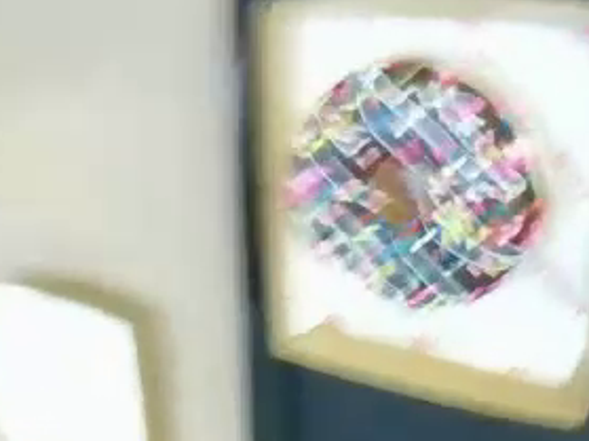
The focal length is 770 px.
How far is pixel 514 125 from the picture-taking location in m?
0.25

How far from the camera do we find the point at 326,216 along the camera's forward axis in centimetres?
27.8

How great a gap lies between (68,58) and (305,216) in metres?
0.18

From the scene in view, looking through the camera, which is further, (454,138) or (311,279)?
(311,279)

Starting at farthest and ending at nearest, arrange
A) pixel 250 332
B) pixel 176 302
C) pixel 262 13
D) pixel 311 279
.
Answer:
1. pixel 176 302
2. pixel 250 332
3. pixel 311 279
4. pixel 262 13

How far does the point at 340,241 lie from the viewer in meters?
0.28

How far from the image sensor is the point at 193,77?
342 mm

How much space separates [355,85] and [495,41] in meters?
0.05

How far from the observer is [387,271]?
0.890 ft

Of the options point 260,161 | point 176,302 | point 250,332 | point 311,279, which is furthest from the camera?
point 176,302

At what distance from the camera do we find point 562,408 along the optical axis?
256 mm

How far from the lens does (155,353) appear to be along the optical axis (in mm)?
410

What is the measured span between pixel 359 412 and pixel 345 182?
0.412 ft

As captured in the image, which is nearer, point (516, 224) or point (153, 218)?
point (516, 224)

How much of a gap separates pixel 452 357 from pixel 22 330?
29.4 cm

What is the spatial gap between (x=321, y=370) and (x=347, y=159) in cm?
12.2

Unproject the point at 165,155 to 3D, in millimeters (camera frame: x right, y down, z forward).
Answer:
(-61, -32, 363)

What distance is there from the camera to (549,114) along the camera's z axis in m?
0.24

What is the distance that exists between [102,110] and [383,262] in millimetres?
181

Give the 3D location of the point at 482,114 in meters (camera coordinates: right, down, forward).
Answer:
(0.061, -0.036, 0.244)

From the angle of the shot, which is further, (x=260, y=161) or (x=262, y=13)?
(x=260, y=161)

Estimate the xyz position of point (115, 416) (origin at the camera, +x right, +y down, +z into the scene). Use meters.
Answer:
(-0.110, 0.116, 0.444)

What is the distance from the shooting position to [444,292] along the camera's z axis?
26.2 centimetres
